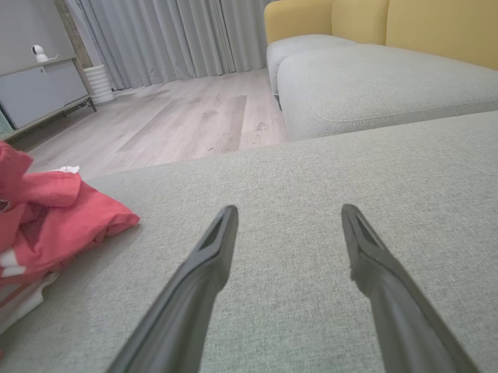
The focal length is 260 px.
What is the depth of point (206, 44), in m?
3.096
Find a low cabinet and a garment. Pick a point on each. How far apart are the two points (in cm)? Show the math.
Low cabinet: pixel (5, 99), depth ≈ 150.2 cm
Garment: pixel (16, 218), depth ≈ 16.8 cm
Offset in the image plane ≈ 165.6 cm
Depth offset = 150.2 - 16.8 = 133.4 cm
Distance = √(offset in the image plane² + depth offset²) = √(165.6² + 133.4²) = 212.6 cm
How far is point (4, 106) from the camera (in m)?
1.498
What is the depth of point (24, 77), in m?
1.658
